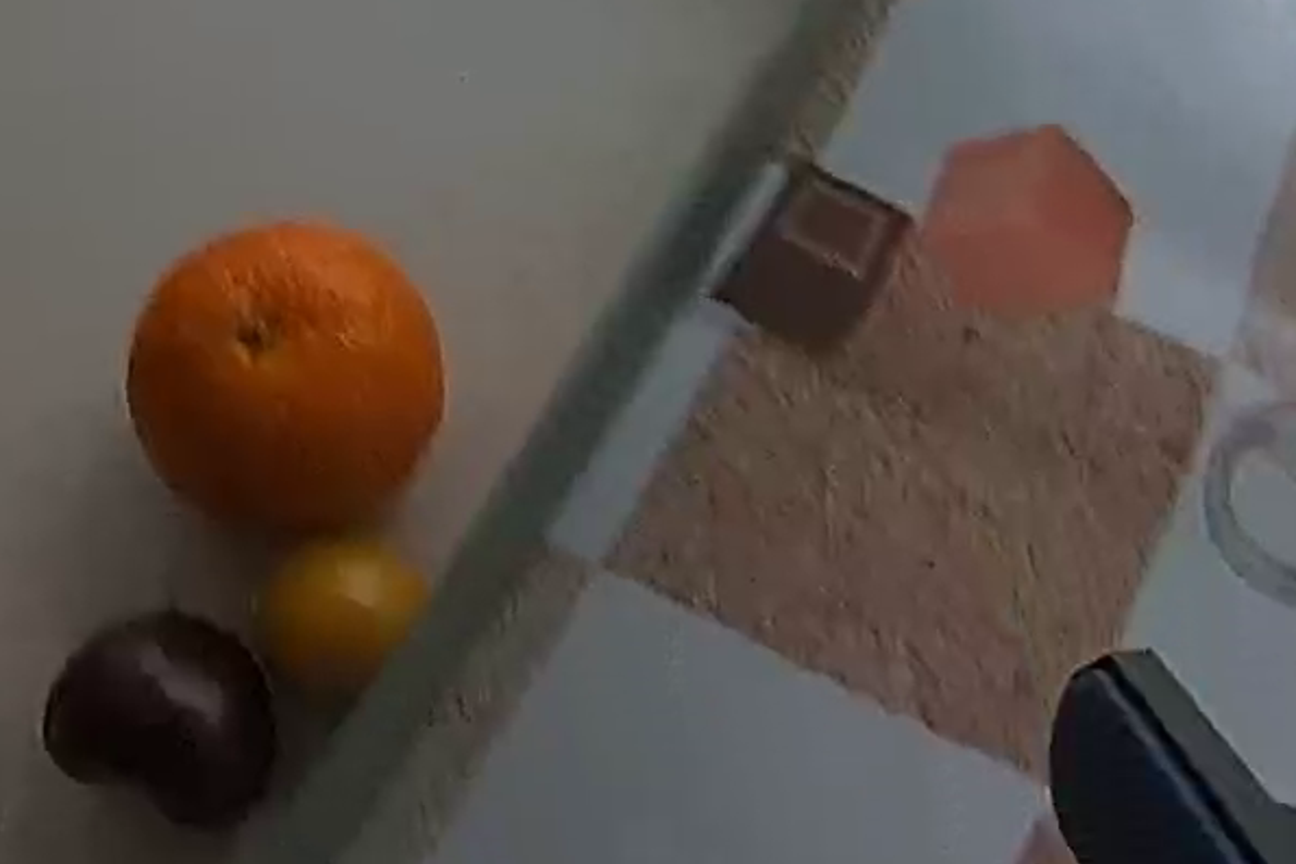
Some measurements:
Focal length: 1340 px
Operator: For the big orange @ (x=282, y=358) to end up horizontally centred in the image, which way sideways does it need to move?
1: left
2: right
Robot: 2
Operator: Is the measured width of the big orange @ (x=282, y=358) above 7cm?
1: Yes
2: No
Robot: 2
